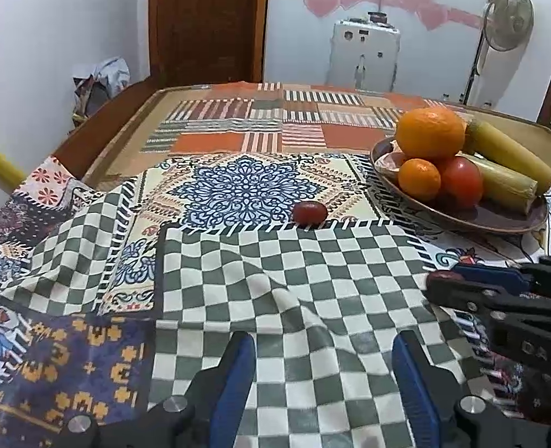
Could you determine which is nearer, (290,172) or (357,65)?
(290,172)

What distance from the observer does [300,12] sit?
1.802m

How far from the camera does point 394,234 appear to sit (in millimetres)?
262

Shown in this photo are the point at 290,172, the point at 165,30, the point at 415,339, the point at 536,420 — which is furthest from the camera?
the point at 165,30

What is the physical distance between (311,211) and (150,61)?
2.785 m

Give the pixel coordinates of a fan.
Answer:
(510, 15)

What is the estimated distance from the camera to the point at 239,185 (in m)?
0.322

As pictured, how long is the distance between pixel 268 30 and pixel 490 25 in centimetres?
129.0

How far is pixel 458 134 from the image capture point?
256 mm

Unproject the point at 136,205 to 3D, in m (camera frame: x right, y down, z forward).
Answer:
(-0.136, -0.020, 0.310)

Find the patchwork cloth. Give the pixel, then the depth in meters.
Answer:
(236,184), 0.322 meters

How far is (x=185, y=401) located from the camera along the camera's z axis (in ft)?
0.252

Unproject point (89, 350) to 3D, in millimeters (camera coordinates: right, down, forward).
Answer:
(-111, 69, 166)

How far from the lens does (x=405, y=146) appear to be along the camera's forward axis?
0.276 m

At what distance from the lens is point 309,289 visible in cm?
21.5

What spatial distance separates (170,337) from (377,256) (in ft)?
0.503

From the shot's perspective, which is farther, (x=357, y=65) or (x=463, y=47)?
(x=463, y=47)

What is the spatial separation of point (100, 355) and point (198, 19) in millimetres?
2738

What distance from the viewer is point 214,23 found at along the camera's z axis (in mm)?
2294
